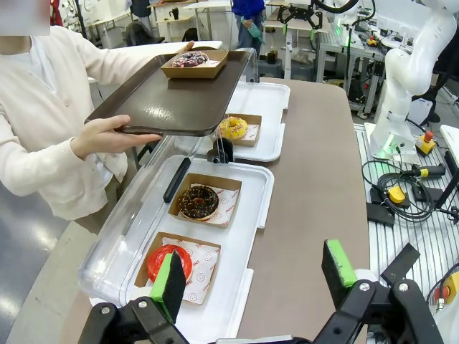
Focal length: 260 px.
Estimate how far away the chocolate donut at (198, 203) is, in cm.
59.1
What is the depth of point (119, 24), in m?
3.731
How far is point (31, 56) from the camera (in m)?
0.399
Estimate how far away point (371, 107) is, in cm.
230.2
